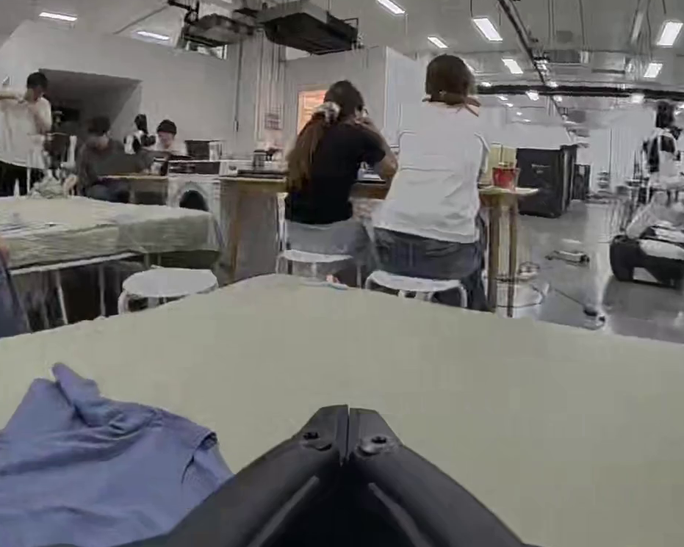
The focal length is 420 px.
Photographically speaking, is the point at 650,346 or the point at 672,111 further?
the point at 672,111

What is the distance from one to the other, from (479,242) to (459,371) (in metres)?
0.819

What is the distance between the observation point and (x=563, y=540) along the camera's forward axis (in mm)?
315

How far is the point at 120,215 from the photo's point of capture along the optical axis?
5.756 ft

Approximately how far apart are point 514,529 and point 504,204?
153.7cm

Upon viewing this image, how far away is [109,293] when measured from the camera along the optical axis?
194.4 centimetres

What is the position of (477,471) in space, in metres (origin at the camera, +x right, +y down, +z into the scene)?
(0.151, 0.231, 0.433)

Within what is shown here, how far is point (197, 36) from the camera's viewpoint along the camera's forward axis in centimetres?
641.7

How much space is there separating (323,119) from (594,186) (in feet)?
22.422

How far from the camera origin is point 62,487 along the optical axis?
34.9 centimetres

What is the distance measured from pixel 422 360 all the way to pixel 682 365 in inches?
20.58

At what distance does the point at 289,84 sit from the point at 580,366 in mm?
7959

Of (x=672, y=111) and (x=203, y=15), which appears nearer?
(x=672, y=111)

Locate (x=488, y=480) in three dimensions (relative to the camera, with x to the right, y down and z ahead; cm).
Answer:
(16.1, 23.6, 41.7)

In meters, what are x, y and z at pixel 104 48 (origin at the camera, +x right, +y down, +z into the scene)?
(-3.942, -3.558, 5.443)

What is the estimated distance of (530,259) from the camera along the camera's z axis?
3754 millimetres

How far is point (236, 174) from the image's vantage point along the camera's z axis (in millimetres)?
2434

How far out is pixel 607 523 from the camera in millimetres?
322

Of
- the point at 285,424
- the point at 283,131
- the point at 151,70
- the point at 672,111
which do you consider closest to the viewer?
the point at 285,424

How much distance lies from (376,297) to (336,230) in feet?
2.125

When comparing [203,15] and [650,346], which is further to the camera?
[203,15]

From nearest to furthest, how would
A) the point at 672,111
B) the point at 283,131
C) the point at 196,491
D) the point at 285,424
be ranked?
the point at 196,491, the point at 285,424, the point at 672,111, the point at 283,131

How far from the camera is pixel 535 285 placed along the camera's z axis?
9.474 feet
